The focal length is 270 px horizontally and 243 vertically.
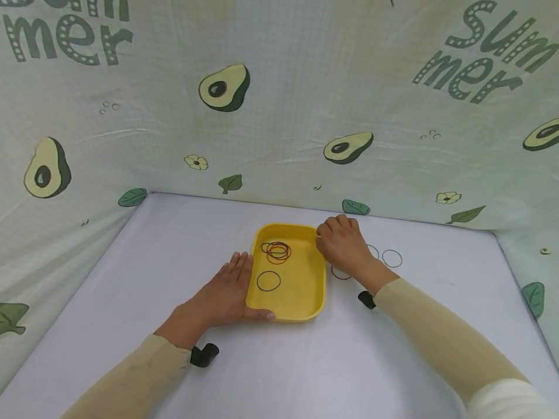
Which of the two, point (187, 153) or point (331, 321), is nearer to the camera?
point (331, 321)

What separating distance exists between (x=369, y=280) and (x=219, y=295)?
0.856 ft

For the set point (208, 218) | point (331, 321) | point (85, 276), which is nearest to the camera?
point (331, 321)

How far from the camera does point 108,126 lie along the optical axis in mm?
539

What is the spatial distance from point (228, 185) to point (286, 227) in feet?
0.653

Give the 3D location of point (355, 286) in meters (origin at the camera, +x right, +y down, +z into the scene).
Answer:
(0.177, 0.198, 0.608)

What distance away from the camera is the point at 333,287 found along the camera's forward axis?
60.0 centimetres

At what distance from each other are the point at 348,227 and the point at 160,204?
52.1 cm

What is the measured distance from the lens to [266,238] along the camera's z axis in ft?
2.210

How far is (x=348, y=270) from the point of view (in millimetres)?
486

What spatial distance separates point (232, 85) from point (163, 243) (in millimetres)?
435

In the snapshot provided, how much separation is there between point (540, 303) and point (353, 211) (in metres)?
0.461

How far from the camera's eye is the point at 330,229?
1.755 ft

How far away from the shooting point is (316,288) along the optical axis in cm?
59.2

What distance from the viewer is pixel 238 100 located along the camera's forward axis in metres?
0.511

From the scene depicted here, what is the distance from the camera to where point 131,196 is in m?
0.713

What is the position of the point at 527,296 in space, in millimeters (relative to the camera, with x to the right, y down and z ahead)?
(559, 219, 563)

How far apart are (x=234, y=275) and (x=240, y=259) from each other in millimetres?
46

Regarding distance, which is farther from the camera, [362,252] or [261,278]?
[261,278]

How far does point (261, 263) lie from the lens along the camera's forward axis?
0.639m

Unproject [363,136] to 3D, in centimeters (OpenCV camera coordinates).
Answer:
(16.9, -16.2, 52.6)

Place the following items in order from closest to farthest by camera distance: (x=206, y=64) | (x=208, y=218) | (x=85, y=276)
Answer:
(x=206, y=64)
(x=85, y=276)
(x=208, y=218)

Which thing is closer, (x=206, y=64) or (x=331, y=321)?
(x=206, y=64)
